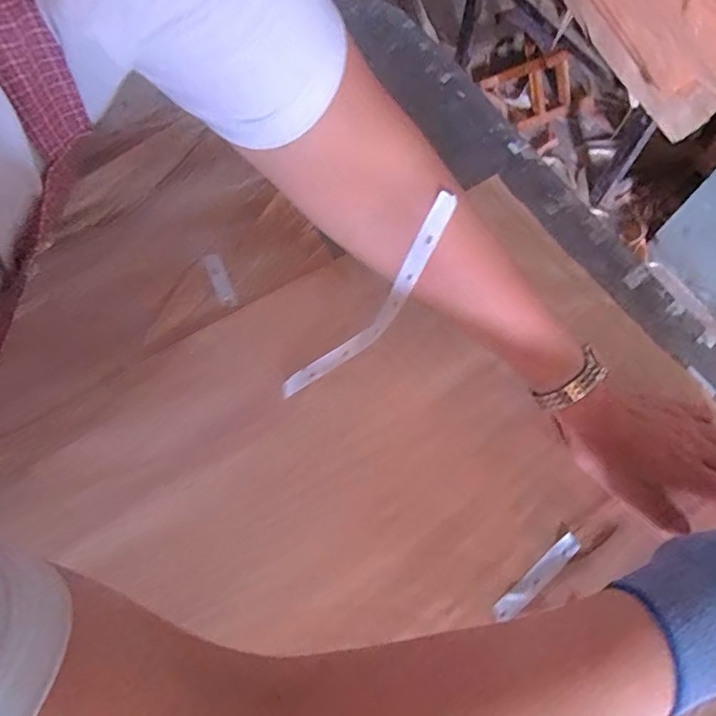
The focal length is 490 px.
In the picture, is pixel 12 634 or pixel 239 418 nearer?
pixel 12 634

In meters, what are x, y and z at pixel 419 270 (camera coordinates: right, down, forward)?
(0.042, -0.060, 0.333)

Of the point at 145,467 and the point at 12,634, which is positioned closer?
the point at 12,634

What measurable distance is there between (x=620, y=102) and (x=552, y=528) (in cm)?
174.1

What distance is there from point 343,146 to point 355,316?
0.157m

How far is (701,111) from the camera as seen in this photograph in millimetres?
1034

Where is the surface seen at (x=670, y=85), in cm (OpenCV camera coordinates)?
(66.9, -58.6, 104.1)

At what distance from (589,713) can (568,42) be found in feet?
4.974

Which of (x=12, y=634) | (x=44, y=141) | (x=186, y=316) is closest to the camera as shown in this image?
(x=12, y=634)

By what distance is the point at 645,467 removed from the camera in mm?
364

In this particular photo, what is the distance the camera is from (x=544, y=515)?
367 millimetres

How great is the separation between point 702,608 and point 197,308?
0.419 m

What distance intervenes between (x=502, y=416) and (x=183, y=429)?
25.8 centimetres

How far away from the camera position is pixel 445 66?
564mm

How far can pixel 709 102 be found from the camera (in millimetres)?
1009

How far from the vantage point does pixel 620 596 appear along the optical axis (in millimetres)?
242

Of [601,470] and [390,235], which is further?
[601,470]

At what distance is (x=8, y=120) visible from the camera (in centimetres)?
22.3

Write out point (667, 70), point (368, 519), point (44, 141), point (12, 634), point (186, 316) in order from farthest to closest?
point (667, 70) → point (186, 316) → point (368, 519) → point (44, 141) → point (12, 634)

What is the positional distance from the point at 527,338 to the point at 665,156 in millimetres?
1637

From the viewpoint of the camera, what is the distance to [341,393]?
15.69 inches

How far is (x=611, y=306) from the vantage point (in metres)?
0.458

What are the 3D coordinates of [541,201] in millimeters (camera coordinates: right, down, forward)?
(195, -166, 516)
